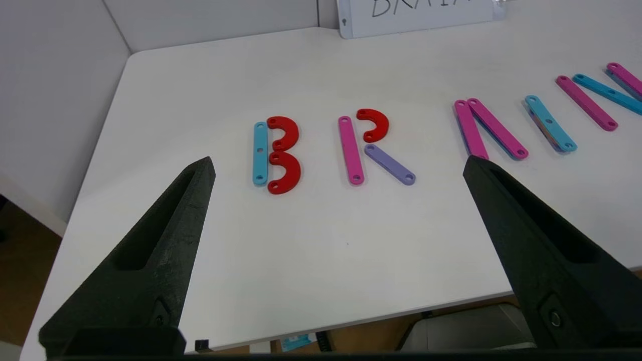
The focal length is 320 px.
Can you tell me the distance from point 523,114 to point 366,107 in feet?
0.77

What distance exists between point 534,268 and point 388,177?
346mm

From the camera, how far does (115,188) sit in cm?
45.2

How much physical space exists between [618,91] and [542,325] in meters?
0.60

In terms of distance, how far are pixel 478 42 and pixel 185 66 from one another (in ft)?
1.83

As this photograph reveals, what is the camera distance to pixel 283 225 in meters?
0.40

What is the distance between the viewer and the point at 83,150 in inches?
19.70

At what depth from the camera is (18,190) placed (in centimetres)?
39.1

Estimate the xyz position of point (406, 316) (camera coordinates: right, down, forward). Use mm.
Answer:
(92, 144, 335)

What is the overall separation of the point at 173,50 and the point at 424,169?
55.5 centimetres

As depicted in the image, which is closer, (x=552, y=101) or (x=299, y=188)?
(x=299, y=188)

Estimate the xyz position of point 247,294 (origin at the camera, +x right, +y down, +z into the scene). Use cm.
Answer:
(-7.7, 12.6, 34.9)

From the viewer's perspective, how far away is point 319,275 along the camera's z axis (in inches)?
14.03

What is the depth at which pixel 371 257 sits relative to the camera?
1.195ft

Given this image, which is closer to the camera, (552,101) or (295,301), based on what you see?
(295,301)

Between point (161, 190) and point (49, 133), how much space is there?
0.568 ft

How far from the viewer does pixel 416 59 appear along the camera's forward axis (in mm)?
578

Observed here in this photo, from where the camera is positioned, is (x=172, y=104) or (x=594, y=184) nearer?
(x=594, y=184)

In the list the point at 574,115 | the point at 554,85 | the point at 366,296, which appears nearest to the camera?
the point at 366,296

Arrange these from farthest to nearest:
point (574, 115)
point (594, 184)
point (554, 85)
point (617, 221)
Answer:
point (554, 85) > point (574, 115) > point (594, 184) > point (617, 221)

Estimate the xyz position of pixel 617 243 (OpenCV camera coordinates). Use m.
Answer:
(0.330, 0.072, 0.354)

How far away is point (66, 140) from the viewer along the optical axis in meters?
0.47

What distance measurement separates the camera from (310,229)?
0.39 metres
